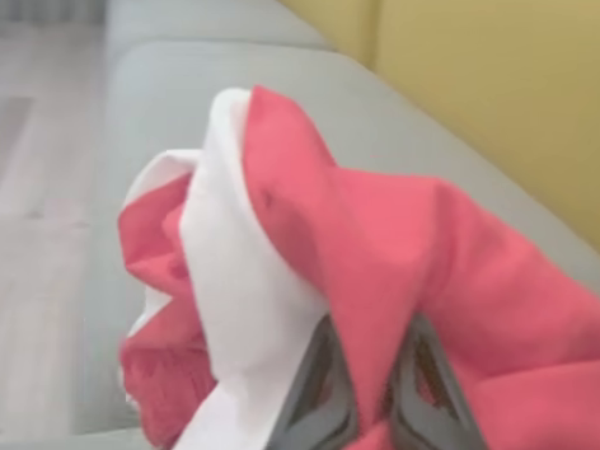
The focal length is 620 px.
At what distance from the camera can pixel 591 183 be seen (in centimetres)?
75.9

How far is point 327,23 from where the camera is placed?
1.858 m

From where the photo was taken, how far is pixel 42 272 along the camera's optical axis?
1209 millimetres

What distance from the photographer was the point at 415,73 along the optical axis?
1.298 metres

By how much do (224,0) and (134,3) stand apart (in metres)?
0.281

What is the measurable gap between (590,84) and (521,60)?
0.550ft

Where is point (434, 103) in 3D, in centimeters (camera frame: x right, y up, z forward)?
(26.4, 23.6, 121.2)

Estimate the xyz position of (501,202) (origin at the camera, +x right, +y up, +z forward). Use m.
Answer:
(0.250, 0.028, 0.753)

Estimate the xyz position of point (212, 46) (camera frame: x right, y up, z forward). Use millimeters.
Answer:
(-178, 376, 1377)

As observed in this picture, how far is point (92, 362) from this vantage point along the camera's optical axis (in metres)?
0.532

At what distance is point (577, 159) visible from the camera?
78.4cm

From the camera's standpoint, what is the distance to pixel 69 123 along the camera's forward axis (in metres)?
1.977

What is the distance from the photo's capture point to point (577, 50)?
0.792 meters

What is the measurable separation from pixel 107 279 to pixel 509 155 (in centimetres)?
63.0

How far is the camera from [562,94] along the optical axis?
2.689 ft
